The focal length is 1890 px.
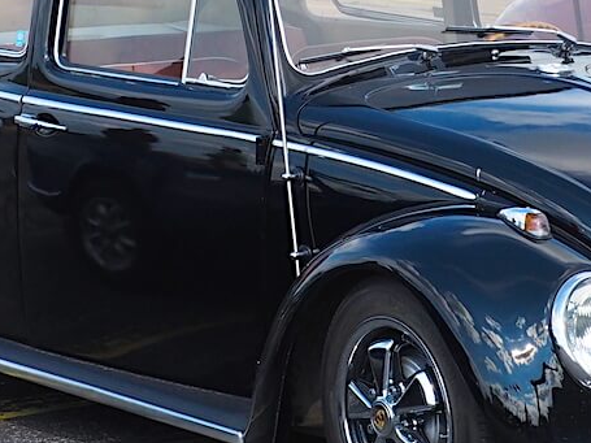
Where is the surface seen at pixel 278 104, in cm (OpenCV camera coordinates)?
(-5, -33, 534)

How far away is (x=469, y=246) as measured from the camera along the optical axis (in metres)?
4.65

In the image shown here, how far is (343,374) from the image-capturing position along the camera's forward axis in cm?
489

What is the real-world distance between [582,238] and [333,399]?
2.58 ft

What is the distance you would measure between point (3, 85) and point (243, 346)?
53.5 inches

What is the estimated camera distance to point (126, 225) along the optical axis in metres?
5.64

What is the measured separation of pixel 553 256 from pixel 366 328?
542 mm

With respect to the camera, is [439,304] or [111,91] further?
[111,91]

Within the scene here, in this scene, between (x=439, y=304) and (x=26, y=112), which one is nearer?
(x=439, y=304)

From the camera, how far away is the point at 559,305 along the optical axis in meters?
4.46

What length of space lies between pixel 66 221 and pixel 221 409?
87 centimetres

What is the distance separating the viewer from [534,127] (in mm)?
5020

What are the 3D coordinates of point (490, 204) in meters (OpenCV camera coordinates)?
(0.49, -0.04, 4.79)

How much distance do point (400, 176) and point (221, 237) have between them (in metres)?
0.66

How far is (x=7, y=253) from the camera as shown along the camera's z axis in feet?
19.8

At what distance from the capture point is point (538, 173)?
478 cm

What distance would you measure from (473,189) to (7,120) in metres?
1.83

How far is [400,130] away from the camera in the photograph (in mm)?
5067

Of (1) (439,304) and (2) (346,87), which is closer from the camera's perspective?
(1) (439,304)

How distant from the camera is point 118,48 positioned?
5.88 m

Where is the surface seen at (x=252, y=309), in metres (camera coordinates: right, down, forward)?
(-0.12, 0.24, 5.31)
